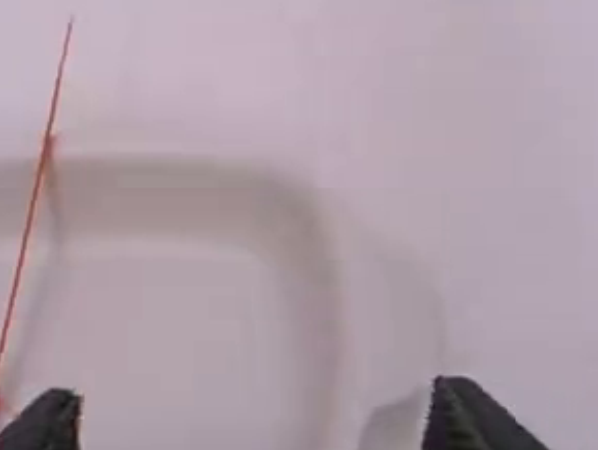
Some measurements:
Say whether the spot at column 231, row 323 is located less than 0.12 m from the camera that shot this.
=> nope
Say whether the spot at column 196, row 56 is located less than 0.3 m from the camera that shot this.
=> nope
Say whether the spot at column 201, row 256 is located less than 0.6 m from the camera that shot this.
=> yep
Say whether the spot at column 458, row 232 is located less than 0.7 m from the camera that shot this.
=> yep
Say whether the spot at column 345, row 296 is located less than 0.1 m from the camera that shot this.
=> nope
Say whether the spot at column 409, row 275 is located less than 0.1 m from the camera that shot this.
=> nope
